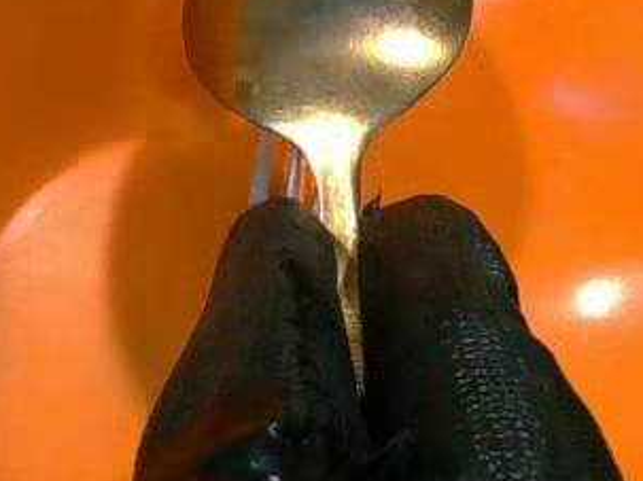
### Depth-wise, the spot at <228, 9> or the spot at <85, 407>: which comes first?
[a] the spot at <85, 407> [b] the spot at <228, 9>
b

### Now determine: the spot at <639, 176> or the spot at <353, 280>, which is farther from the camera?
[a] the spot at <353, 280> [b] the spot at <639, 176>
b

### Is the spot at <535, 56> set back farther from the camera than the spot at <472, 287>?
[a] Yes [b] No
a

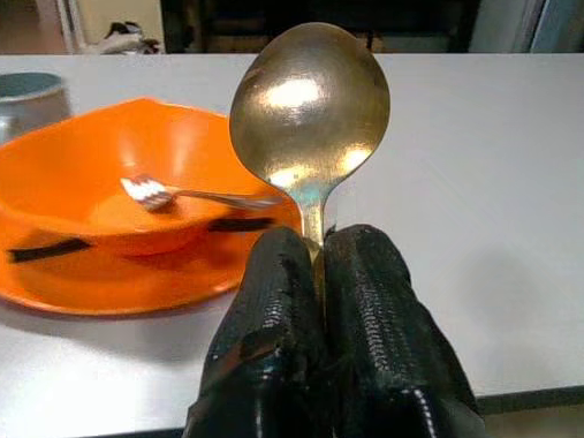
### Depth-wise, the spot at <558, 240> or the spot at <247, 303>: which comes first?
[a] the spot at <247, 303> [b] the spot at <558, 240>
a

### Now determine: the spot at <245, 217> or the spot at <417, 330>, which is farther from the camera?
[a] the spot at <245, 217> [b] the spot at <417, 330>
a

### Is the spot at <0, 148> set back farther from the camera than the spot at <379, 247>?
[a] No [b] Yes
b

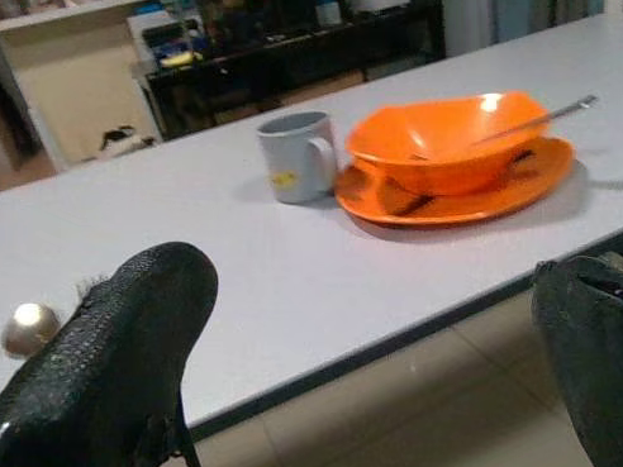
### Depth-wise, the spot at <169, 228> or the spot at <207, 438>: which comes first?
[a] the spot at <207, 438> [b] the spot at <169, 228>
a

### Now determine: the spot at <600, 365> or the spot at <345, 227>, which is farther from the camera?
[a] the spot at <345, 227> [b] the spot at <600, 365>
a

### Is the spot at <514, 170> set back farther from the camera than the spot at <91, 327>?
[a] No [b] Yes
b

